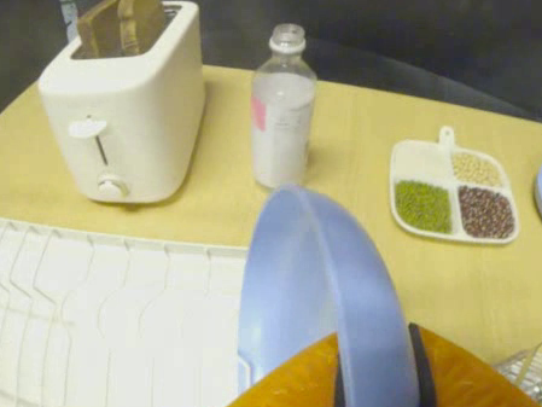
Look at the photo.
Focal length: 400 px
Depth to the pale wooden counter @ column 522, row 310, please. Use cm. Around 33.4 cm.
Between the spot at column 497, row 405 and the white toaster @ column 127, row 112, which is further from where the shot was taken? The white toaster @ column 127, row 112 lies farther out.
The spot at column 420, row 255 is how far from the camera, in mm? 384 mm.
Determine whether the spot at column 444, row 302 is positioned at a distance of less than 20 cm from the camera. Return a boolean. false
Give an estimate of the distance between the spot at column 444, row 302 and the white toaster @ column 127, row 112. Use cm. Around 35.6 cm, point to point.
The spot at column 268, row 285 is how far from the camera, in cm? 25.5 cm, roughly.
